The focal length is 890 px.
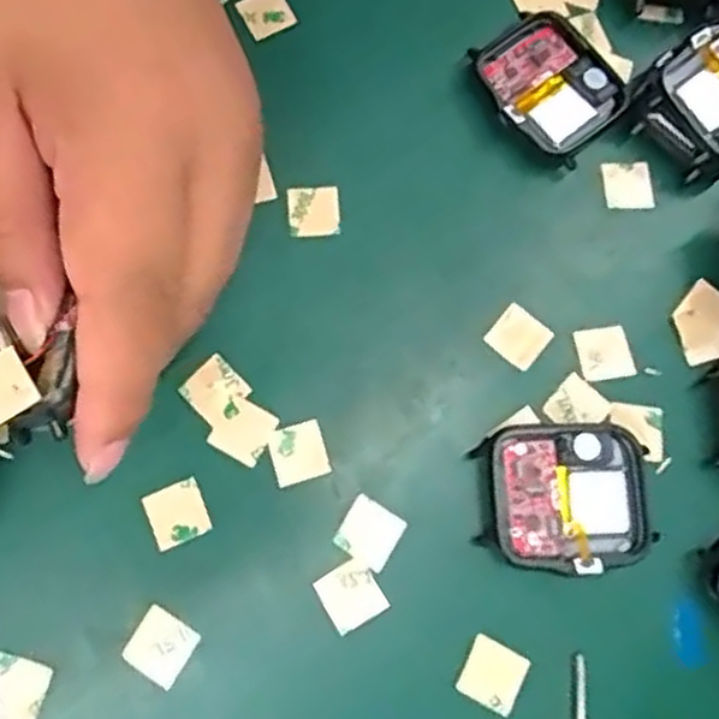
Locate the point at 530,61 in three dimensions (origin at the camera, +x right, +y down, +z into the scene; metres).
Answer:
(0.054, -0.095, 0.276)

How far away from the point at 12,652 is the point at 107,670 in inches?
0.99

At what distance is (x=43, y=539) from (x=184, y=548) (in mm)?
38

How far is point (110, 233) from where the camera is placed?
0.189 metres

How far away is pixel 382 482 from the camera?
0.852 ft

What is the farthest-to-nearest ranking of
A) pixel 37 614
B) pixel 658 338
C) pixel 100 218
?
pixel 658 338 → pixel 37 614 → pixel 100 218

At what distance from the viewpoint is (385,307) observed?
0.881 ft

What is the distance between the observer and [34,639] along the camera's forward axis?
0.244 meters

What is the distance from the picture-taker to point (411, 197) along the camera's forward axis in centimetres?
27.6

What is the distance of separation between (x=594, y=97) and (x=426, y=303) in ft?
0.277

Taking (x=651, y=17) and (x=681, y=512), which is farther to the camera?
(x=651, y=17)

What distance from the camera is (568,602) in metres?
0.258

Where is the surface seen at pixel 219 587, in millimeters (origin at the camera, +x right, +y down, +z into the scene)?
(-38, 60, 251)

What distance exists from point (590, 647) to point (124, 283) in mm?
159

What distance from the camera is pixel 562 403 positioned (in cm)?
26.8

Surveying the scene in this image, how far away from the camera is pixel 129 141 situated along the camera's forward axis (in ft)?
0.607

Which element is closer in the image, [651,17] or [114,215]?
[114,215]

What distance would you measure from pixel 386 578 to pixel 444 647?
2.3cm

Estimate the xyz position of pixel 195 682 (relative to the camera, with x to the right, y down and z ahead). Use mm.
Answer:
(-43, 83, 248)

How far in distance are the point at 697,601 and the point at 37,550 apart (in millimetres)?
179

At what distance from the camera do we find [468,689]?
0.255 metres

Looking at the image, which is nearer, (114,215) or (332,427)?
(114,215)

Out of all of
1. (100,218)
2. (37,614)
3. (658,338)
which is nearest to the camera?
(100,218)
